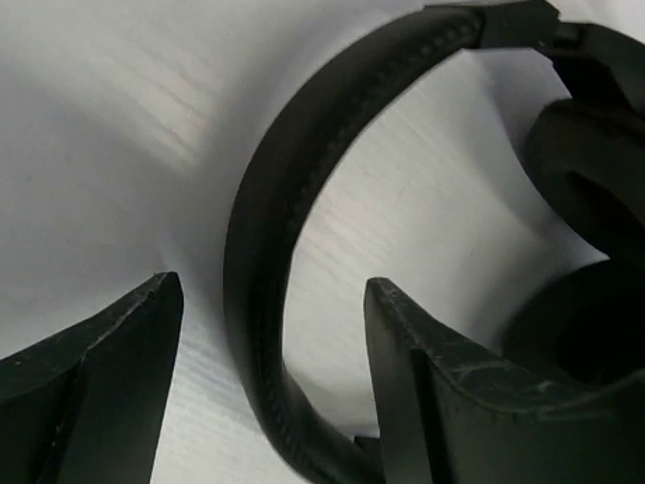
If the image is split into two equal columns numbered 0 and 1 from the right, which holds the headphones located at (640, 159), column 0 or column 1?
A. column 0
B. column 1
A
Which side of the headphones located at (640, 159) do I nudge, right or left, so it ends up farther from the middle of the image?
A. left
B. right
A
